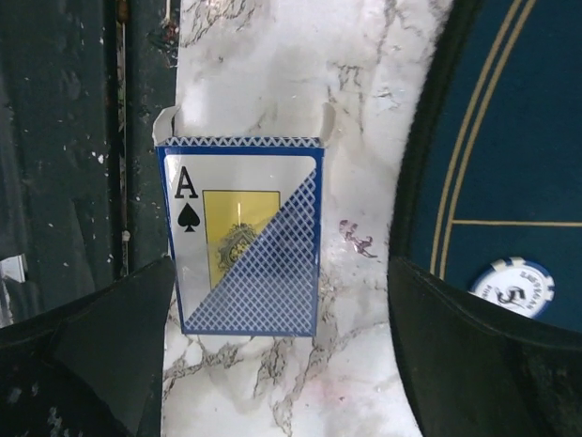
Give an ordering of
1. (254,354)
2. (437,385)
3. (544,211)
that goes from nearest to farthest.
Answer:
(437,385)
(544,211)
(254,354)

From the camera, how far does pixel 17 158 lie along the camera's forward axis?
0.17 metres

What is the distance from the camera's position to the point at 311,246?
0.15 m

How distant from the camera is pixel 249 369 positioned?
0.692 ft

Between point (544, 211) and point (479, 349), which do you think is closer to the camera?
point (479, 349)

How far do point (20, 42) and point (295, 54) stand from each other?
0.11 metres

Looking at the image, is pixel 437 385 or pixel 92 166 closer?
pixel 437 385

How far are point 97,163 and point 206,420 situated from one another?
16.8 centimetres

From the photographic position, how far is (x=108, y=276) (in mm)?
192

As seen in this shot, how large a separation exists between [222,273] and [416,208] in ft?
0.30

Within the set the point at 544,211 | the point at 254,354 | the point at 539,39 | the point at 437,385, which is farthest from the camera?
the point at 254,354

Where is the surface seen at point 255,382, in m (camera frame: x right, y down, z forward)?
(-0.021, 0.096, 0.215)

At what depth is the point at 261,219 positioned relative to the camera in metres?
0.15

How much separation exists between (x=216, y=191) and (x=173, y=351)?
4.39 inches

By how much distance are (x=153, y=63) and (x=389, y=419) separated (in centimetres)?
23.1

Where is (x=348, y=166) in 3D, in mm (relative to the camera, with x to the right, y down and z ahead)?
(25, -23, 162)

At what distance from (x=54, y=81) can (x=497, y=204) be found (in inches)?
7.79

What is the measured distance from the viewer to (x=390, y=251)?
17.5 centimetres

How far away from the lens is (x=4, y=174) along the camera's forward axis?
17.0 centimetres

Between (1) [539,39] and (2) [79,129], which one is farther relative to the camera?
(2) [79,129]

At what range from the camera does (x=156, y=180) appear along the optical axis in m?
0.18

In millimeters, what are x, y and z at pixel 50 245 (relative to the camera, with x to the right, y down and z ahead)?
(-122, 14, 185)

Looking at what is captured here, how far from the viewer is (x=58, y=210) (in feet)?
0.58
